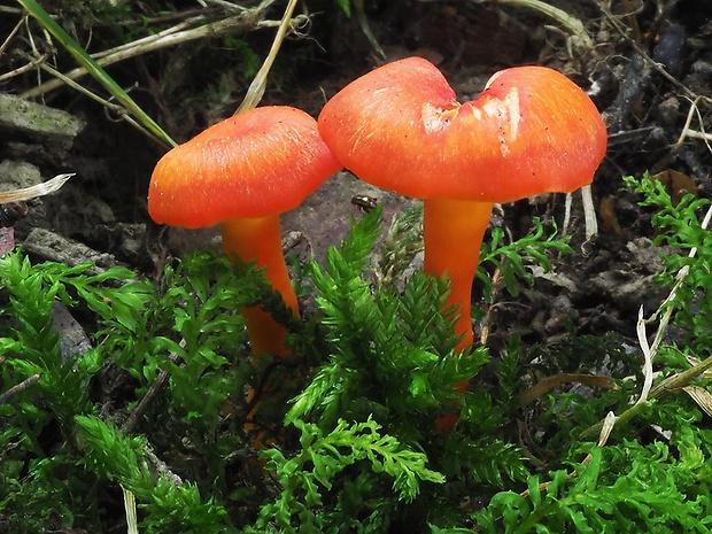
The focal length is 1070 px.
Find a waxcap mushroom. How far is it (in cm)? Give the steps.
Pixel: (463, 154)
Endpoints: (332, 151), (601, 157)
Apparent size = √((601 − 332)² + (157 − 151)²) = 269 px
Physical size ≈ 2.7 cm
Depth = focal length × physical size ÷ apparent size = 1070 × 2.7 ÷ 269 = 10.7 cm
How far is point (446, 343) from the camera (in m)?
0.12
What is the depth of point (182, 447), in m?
0.12
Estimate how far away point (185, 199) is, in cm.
11.2
